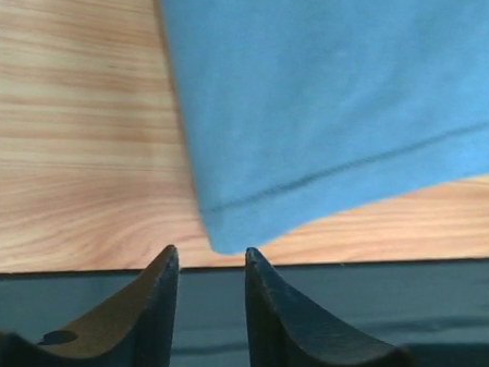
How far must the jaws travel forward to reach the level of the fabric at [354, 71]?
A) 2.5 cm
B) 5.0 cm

B) 5.0 cm

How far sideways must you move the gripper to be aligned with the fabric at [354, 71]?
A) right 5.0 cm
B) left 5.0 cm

A) right 5.0 cm

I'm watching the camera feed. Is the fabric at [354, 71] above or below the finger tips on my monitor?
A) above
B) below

A) above

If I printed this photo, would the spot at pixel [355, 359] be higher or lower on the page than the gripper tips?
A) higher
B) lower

B) lower

